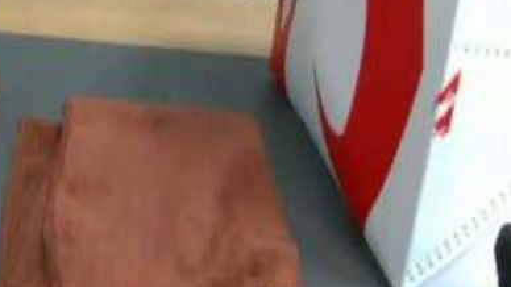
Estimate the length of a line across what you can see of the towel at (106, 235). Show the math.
Real size ≈ 16.0 cm
Edge pixels: (3, 221), (297, 262)
Apparent size = √((297 - 3)² + (262 - 221)²) = 297 px
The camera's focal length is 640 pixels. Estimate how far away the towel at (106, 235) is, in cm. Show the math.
Distance from the camera = focal length × real size / apparent size = 640 × 16.0 / 297 = 34.5 cm
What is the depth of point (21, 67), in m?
0.589
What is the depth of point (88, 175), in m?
0.355
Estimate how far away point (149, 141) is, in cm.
40.5
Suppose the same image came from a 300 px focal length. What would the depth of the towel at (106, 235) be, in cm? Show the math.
Distance from the camera = focal length × real size / apparent size = 300 × 16.0 / 297 = 16.2 cm
